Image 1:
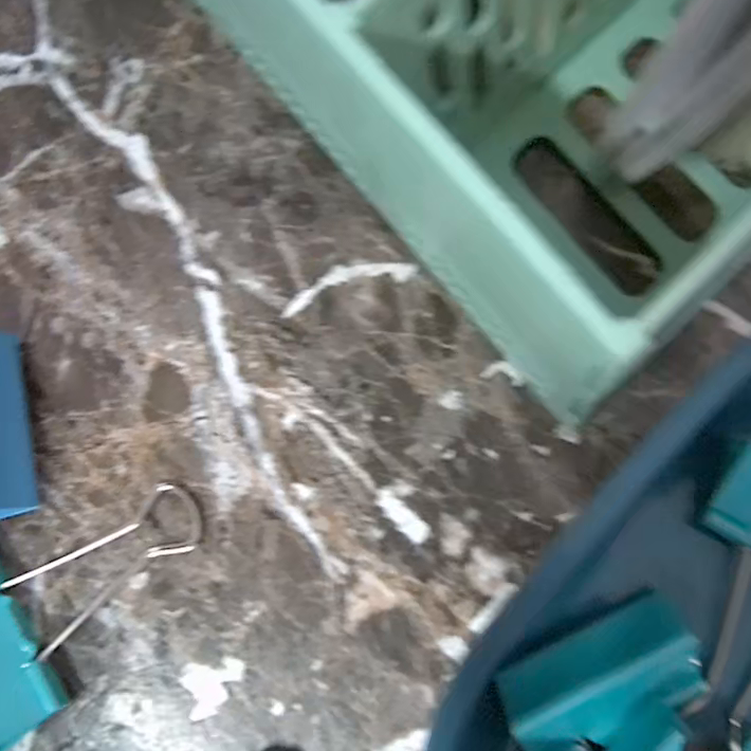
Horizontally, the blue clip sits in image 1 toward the right.
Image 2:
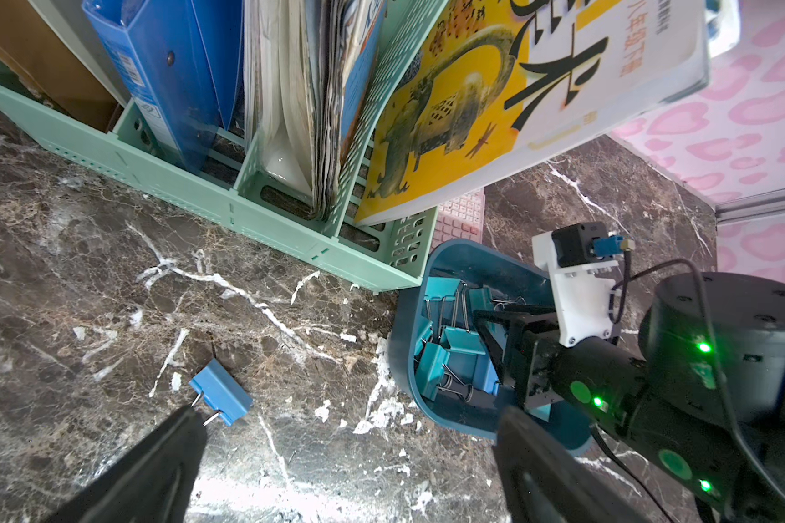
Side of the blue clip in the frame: left.
